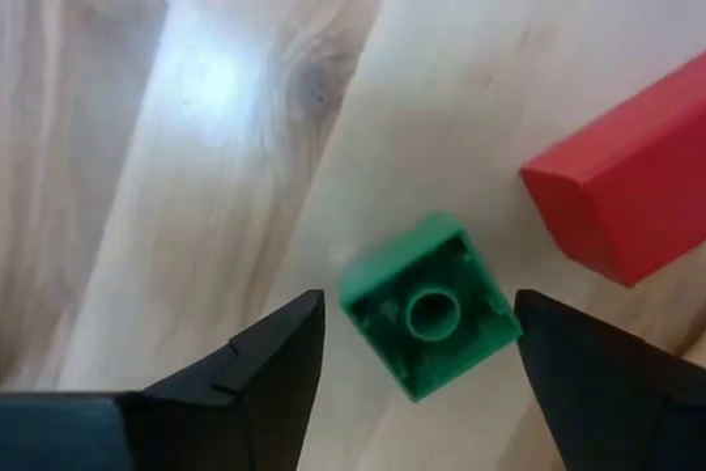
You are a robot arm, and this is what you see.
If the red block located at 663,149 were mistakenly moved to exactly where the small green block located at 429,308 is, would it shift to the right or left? left
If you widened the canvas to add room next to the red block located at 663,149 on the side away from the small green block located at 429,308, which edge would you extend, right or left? right
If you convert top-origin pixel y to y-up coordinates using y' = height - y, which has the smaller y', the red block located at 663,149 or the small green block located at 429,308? the small green block
